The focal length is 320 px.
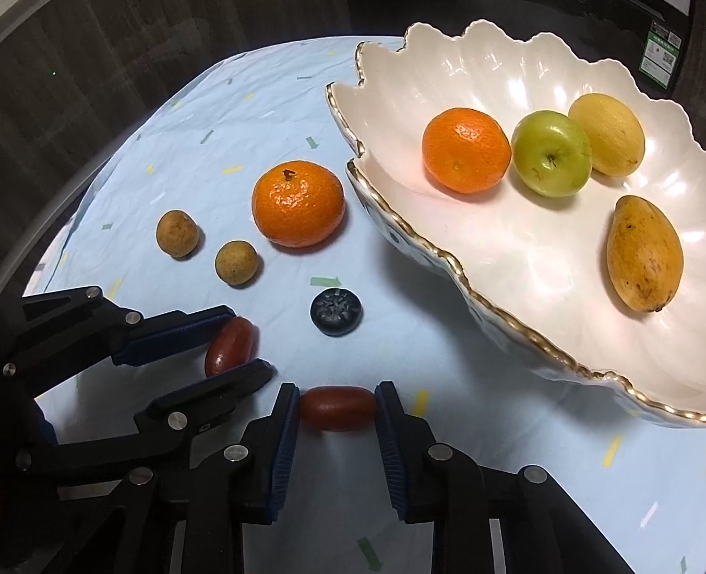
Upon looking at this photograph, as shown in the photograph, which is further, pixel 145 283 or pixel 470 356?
pixel 145 283

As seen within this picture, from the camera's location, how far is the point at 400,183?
0.14 meters

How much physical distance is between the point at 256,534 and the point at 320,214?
144 millimetres

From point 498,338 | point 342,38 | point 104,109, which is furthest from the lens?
point 104,109

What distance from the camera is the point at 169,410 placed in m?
0.09

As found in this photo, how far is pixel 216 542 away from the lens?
0.04 metres

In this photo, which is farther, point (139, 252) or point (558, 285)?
point (139, 252)

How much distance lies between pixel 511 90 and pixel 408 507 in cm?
26.4

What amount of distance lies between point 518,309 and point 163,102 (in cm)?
60.2

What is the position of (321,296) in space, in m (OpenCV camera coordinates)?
(-0.014, 0.004, 0.139)

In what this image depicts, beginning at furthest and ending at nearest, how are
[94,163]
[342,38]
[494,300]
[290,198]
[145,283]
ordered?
[94,163] → [342,38] → [145,283] → [290,198] → [494,300]

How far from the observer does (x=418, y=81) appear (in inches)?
6.83

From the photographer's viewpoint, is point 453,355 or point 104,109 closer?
point 453,355

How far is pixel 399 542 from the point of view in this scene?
0.09 m

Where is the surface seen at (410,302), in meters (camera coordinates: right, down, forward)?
(0.026, 0.007, 0.144)

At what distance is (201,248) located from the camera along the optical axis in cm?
17.4

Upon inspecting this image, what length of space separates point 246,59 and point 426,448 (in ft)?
1.43

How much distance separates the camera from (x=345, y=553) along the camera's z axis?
0.304 ft

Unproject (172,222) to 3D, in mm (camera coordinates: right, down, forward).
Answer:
(-100, -38, 158)

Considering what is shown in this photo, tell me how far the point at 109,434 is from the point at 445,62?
310mm

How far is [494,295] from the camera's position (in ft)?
0.40

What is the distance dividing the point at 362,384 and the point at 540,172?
13.5cm

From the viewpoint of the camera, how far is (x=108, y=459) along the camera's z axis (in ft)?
0.22
